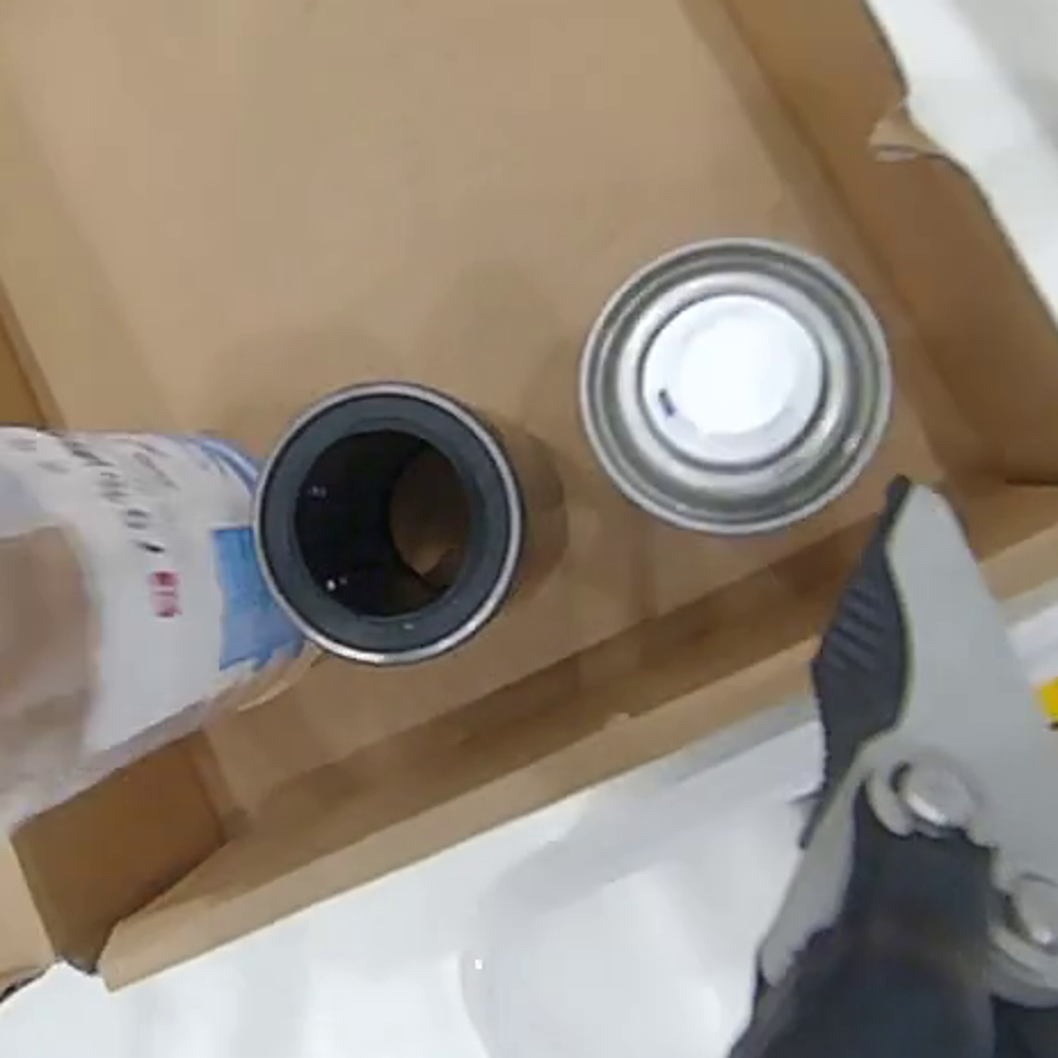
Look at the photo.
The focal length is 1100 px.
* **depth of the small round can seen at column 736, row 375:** 5.5 in
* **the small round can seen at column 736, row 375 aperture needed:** 1.7 in
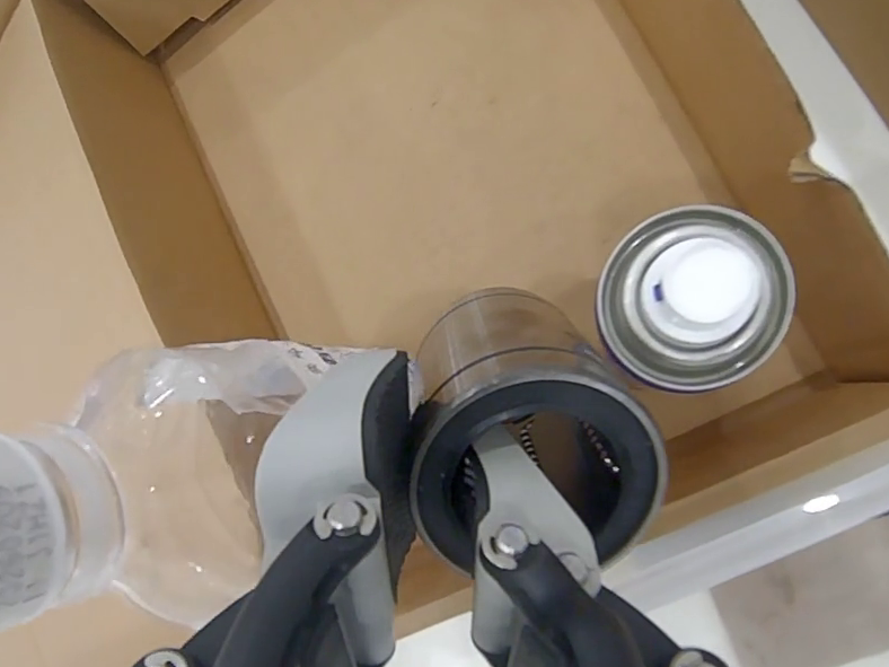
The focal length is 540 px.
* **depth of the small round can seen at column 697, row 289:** 4.2 in
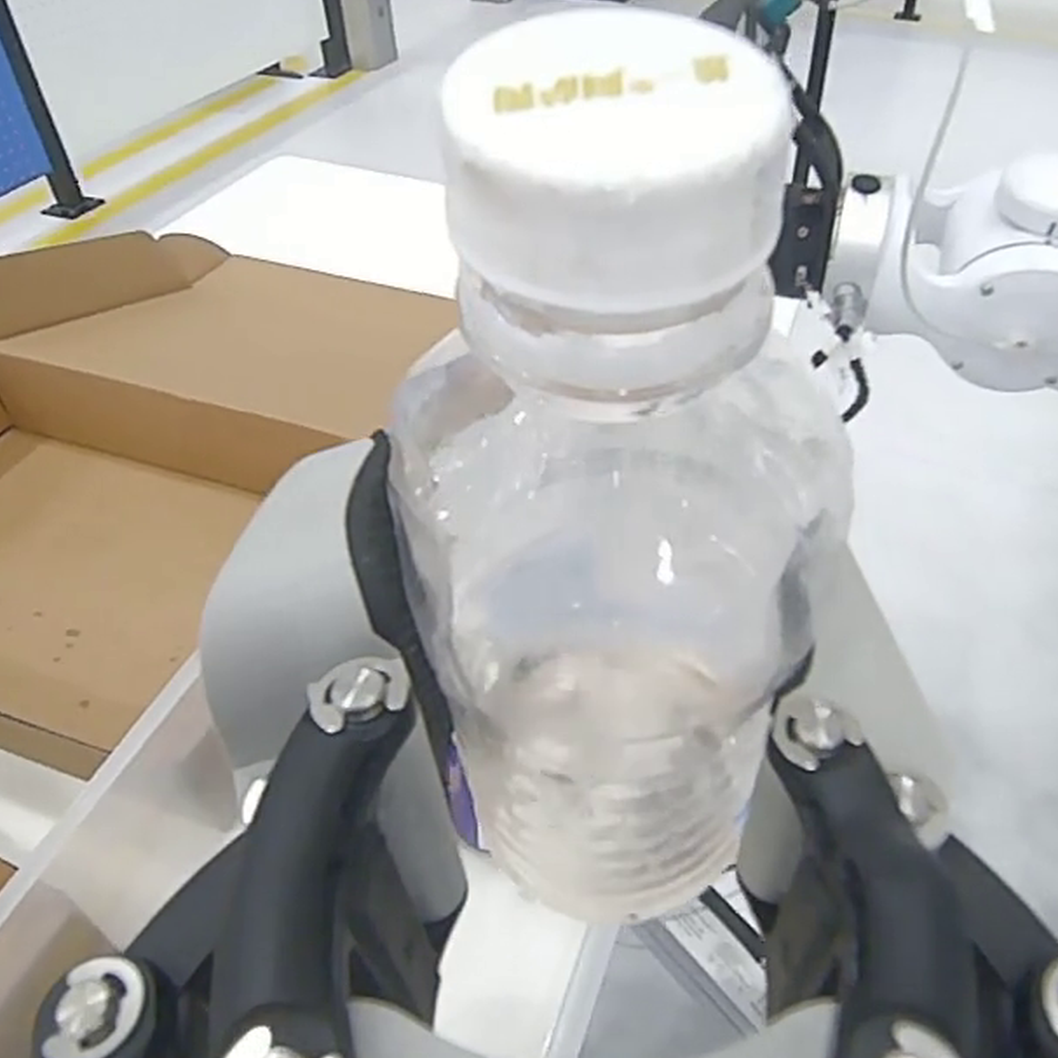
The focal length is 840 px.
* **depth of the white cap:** 2.7 in
